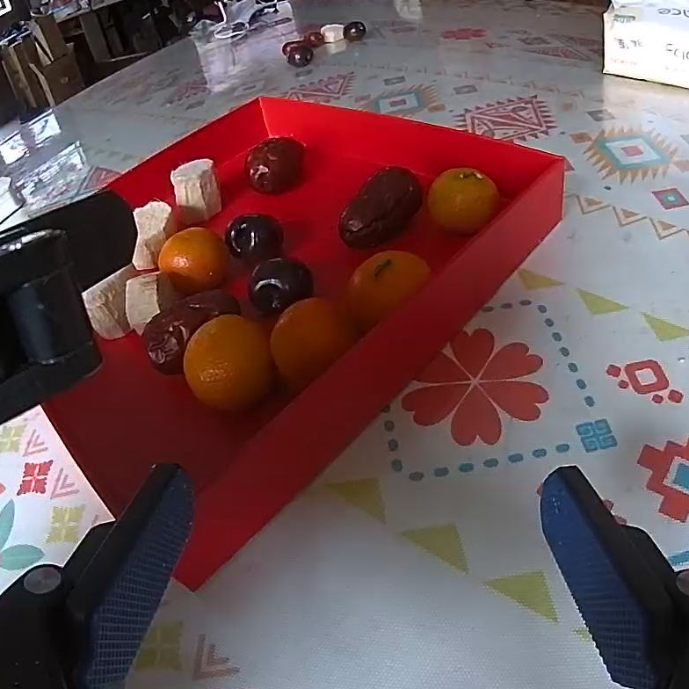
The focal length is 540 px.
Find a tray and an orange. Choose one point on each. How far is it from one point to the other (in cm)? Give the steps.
Tray: pixel (132, 418), depth ≈ 20.5 cm
Orange: pixel (229, 371), depth ≈ 18.2 cm
Difference across the image ≈ 5.4 cm
Depth difference = 20.5 - 18.2 = 2.3 cm
Straight-line distance = √(difference across the image² + depth difference²) = √(5.4² + 2.3²) = 5.9 cm
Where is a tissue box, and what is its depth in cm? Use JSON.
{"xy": [673, 46], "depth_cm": 33.9}
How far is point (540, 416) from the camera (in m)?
0.179
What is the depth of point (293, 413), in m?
0.153
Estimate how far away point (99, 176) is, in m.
0.415
